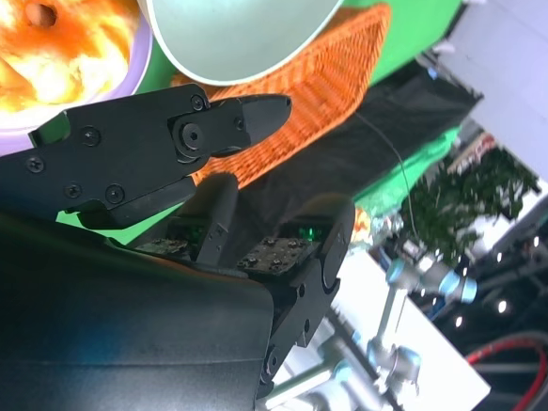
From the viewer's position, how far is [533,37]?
1.99 meters

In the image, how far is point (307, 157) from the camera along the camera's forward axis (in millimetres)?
1052

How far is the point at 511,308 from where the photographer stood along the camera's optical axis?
4.55 meters

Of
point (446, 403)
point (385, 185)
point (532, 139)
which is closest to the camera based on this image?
point (385, 185)

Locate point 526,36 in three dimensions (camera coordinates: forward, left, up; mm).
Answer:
(2014, -1417, 950)

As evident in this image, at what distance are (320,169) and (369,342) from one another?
0.99 meters

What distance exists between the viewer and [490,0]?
2047mm

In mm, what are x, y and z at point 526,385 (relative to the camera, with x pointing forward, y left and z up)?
(3541, -2502, -1778)

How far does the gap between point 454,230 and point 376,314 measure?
2500 mm

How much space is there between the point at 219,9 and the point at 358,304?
5.943 feet

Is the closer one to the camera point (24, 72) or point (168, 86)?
point (24, 72)

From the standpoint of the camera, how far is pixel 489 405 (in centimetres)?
351.2

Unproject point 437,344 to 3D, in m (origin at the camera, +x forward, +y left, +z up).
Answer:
(1.778, -0.807, -0.687)

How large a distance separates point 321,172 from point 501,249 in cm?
534.4

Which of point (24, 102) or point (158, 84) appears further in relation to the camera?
point (158, 84)

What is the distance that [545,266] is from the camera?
187.64 inches

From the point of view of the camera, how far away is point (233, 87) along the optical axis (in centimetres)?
34.6

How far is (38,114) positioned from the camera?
0.997ft

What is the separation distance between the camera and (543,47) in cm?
198.5

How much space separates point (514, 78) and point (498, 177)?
1.97 metres

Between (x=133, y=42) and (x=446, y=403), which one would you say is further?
(x=446, y=403)

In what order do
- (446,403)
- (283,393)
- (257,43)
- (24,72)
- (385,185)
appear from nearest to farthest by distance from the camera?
1. (24,72)
2. (257,43)
3. (385,185)
4. (283,393)
5. (446,403)

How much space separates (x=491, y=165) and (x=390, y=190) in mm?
3344
